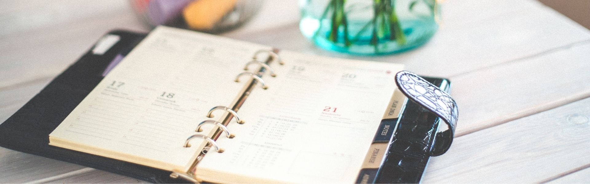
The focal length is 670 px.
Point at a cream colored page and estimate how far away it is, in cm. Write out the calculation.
Pixel: (159, 97)
Edge pixels: (74, 148), (257, 44)
Span in the image = √((257 - 74)² + (148 - 44)²) = 210 px
Actual span ≈ 15.2 cm
Distance = focal length · actual span / span in the image = 670 · 15.2 / 210 = 48.5 cm
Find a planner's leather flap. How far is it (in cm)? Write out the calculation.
Pixel: (432, 105)
Edge pixels: (407, 70), (452, 142)
Span in the image = √((452 - 407)² + (142 - 70)²) = 85 px
Actual span ≈ 5.4 cm
Distance = focal length · actual span / span in the image = 670 · 5.4 / 85 = 42.6 cm
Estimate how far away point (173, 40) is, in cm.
55.4
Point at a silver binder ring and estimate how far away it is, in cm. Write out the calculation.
Pixel: (205, 138)
Edge pixels: (187, 138), (223, 150)
Span in the image = √((223 - 187)² + (150 - 138)²) = 38 px
Actual span ≈ 2.4 cm
Distance = focal length · actual span / span in the image = 670 · 2.4 / 38 = 42.3 cm
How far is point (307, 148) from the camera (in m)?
0.422
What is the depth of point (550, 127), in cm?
45.8
